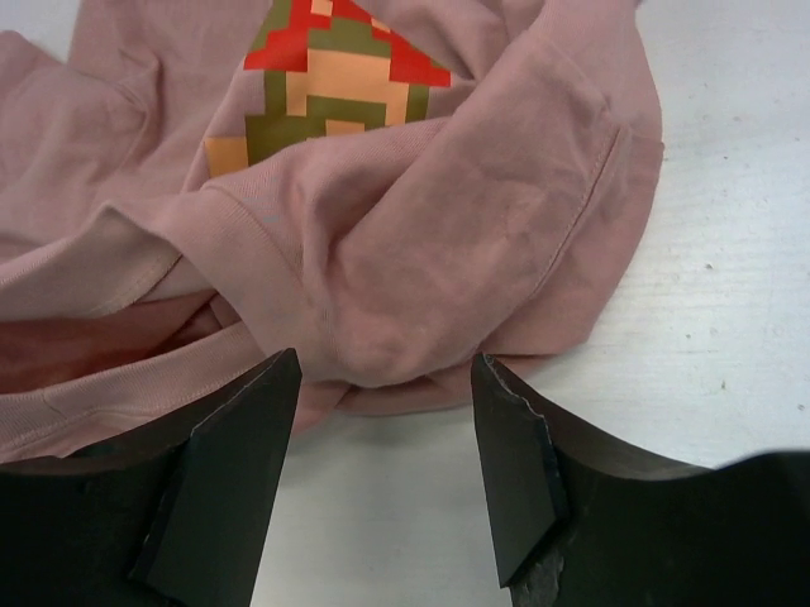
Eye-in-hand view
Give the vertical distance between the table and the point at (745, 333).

It's 0.000 meters up.

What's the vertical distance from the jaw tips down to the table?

The drop is 0.061 meters.

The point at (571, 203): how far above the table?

Its height is 0.037 meters.

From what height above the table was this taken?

The camera is at 0.204 meters.

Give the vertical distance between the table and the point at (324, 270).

Its height is 0.056 meters.

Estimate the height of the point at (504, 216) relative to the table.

Its height is 0.045 meters.

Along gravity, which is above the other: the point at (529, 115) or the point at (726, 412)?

It's the point at (529, 115).

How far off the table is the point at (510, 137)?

Its height is 0.056 meters.

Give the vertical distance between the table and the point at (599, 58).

It's 0.044 meters up.

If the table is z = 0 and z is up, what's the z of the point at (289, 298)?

Its height is 0.057 meters.

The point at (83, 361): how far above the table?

It's 0.041 meters up.

